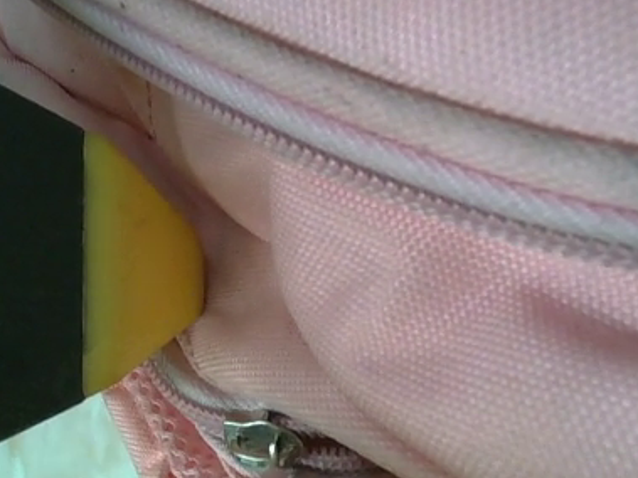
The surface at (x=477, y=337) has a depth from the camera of 7 centimetres.
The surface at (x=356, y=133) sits 7 centimetres from the camera.
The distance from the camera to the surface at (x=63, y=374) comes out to 8 centimetres.
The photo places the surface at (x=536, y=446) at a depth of 6 centimetres.
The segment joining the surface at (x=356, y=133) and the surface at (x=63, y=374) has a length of 5 centimetres.
